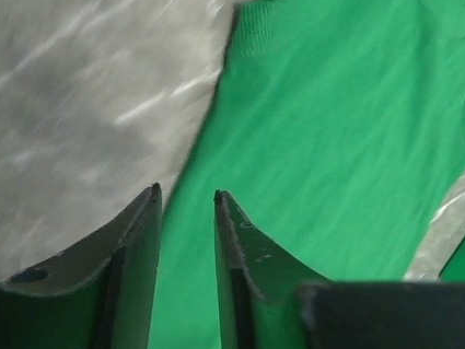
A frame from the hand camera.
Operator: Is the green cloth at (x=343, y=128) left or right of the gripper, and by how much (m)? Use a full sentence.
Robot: To be in line with the green cloth at (x=343, y=128), the fingertips should slide 0.098 meters right.
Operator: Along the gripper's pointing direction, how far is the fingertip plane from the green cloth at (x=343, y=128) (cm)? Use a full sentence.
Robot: Looking down the gripper's axis, the fingertips are behind the green cloth at (x=343, y=128) by 11.3 centimeters.
